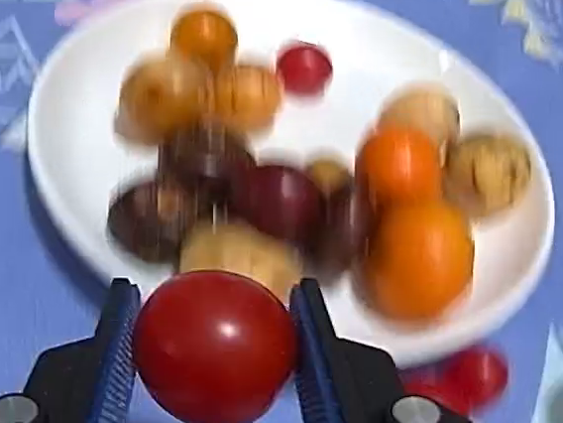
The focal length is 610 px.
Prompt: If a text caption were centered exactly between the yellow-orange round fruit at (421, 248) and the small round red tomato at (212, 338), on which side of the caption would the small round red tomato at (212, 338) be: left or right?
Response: Left.

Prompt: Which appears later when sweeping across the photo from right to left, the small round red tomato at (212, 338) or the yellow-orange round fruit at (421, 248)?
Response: The small round red tomato.

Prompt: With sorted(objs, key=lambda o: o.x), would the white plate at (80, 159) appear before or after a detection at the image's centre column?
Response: Before.

